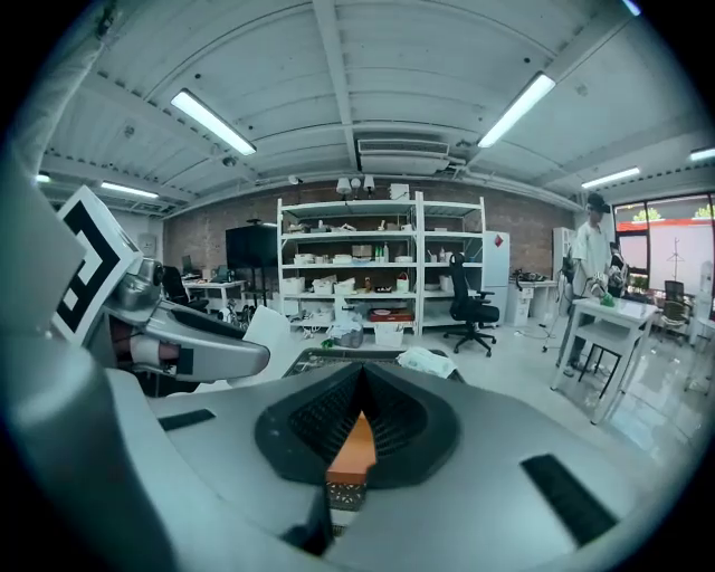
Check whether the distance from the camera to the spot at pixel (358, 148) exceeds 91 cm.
yes

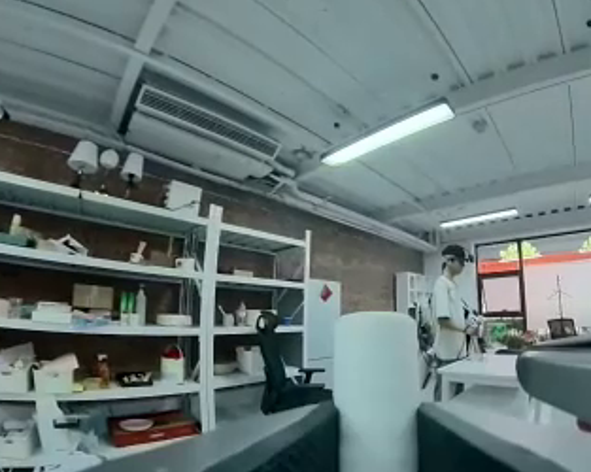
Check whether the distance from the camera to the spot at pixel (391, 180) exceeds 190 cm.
yes

